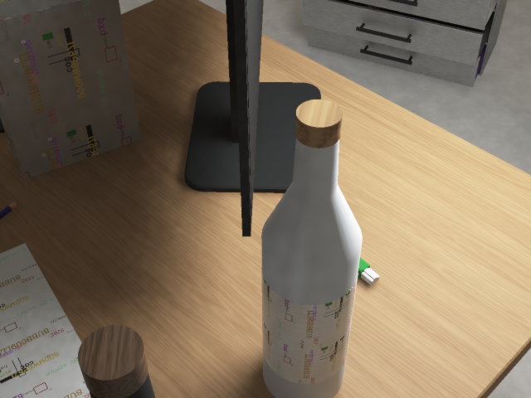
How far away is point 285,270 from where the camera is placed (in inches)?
20.23

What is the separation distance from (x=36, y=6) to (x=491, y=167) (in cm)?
56.0

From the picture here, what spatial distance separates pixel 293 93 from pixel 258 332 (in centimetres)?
39.3

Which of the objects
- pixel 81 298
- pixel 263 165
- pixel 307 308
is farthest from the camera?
pixel 263 165

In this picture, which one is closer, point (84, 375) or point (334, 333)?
point (84, 375)

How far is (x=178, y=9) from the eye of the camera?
3.800ft

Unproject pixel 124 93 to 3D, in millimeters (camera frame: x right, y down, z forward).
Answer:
(-170, -128, 856)

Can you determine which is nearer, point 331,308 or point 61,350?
point 331,308

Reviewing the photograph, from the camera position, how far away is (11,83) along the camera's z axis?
77.1 centimetres

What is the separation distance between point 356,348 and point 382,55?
4.929ft

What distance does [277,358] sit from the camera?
0.598 m

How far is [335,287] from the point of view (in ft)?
1.720

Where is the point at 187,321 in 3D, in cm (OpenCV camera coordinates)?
(-7.7, 12.2, 70.6)

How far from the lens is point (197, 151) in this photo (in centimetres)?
88.1

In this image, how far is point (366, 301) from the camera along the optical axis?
72.3 cm

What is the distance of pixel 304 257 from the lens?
504 mm

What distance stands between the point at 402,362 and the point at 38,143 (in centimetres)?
48.5
